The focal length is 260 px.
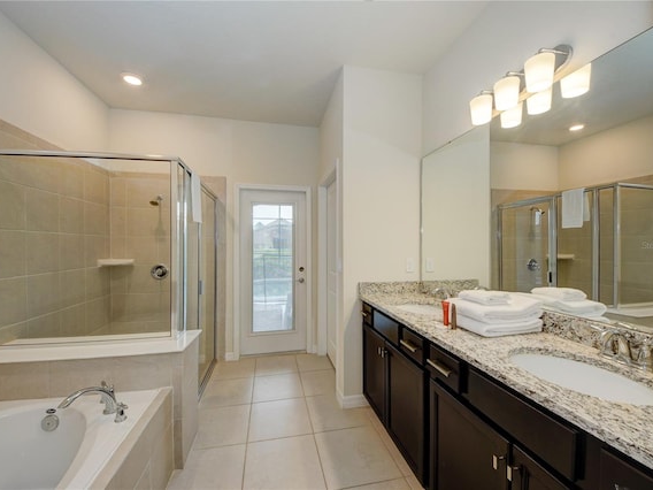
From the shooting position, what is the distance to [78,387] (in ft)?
4.61

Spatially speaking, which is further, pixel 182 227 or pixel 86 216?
pixel 86 216

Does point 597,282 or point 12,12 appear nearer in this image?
point 597,282

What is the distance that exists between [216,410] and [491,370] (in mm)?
2038

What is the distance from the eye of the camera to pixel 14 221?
1.62 metres

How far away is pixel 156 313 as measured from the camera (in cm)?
201

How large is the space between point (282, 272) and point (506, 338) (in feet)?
7.72

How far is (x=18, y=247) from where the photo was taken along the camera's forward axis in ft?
5.42

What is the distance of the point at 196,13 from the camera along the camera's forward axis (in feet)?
5.26

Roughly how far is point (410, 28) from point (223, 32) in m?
1.27

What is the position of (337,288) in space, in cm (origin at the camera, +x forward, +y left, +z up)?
(226, -8, -37)

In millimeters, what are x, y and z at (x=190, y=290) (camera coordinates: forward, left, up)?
(2037, 1096, -363)

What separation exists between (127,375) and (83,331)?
92cm

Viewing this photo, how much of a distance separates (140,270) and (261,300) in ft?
4.18

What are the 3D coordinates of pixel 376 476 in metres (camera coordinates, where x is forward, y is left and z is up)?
(1.51, -0.28, -1.32)

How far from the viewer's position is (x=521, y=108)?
60.1 inches

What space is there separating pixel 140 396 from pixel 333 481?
119 cm

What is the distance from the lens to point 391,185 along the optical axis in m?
2.21

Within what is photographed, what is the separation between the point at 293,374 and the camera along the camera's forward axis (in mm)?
2640

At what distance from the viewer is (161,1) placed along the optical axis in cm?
151

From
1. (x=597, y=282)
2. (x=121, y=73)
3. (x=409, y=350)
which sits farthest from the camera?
(x=121, y=73)

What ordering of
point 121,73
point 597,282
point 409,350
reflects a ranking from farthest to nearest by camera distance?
point 121,73 → point 409,350 → point 597,282

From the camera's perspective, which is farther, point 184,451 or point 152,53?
point 152,53
